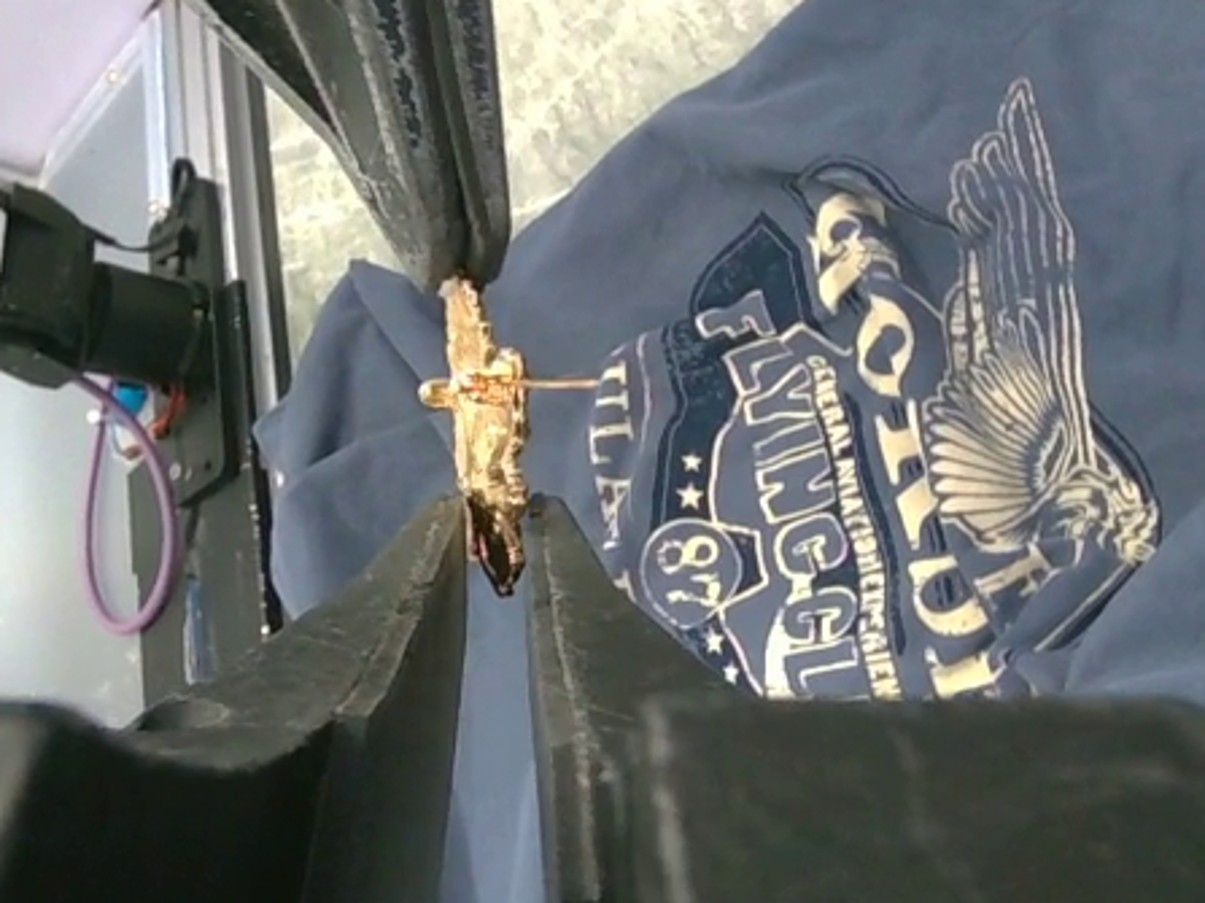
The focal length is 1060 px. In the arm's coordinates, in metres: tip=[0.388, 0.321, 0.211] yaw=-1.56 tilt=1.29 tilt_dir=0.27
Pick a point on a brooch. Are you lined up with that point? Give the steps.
Brooch: at (489, 432)
Where the gripper would land if lowered straight down: (981, 613)
Offset right in the picture ~ 0.014 m (measured parallel to the ground, though from here the point appears left of the landing spot)
Offset up in the picture ~ 0.007 m
Picture right, in the arm's axes = (cos(yaw), sin(yaw)) = (cos(-1.56), sin(-1.56)) = (0.011, -1.000)
Picture up, in the arm's axes = (-sin(yaw), cos(yaw)) = (1.000, 0.011)
Move = offset right * picture right + offset up * picture up = 0.014 * (0.011, -1.000) + 0.007 * (1.000, 0.011) = (0.007, -0.014) m
New position = tip + move = (0.388, 0.321) + (0.007, -0.014) = (0.395, 0.307) m
Length of the move = sqrt(0.007**2 + (-0.014)**2) = 0.016 m
Lined up (within 0.02 m)? 0.016 < 0.02, so yes
